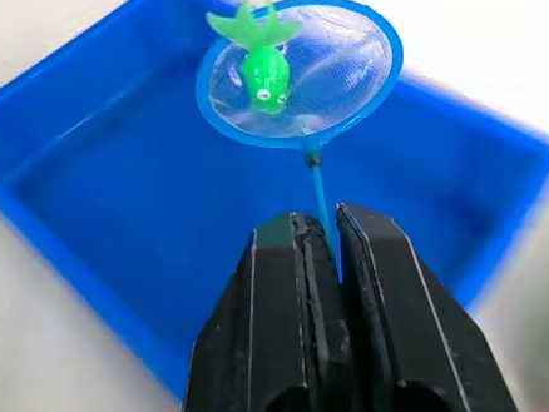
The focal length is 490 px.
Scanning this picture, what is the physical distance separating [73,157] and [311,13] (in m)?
0.229

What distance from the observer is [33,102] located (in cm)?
32.1

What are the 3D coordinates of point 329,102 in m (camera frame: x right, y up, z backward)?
(0.019, 0.036, -0.168)

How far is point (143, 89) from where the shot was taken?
0.372 meters

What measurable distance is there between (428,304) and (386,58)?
0.401 feet

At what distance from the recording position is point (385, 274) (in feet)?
0.223

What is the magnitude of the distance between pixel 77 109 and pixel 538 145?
29.6 centimetres

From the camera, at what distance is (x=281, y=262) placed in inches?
2.80

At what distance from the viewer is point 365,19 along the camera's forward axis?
17.6 centimetres

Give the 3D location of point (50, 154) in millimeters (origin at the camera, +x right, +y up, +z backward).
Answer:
(-159, 37, -348)

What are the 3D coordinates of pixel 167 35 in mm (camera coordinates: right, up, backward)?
(-83, 131, -371)

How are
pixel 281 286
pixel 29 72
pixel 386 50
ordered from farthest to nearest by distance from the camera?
pixel 29 72
pixel 386 50
pixel 281 286

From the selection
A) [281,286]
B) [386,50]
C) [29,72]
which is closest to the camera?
[281,286]

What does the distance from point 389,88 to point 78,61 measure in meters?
0.249

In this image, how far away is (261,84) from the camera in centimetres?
17.2

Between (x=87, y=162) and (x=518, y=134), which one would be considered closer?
(x=518, y=134)

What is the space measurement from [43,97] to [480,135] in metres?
0.273

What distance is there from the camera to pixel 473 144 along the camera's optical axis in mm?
237

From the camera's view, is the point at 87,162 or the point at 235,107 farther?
the point at 87,162

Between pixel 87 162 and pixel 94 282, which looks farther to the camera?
pixel 87 162

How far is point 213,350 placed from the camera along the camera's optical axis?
6.3 cm

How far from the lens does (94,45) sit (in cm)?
33.5

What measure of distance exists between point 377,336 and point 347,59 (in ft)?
0.424
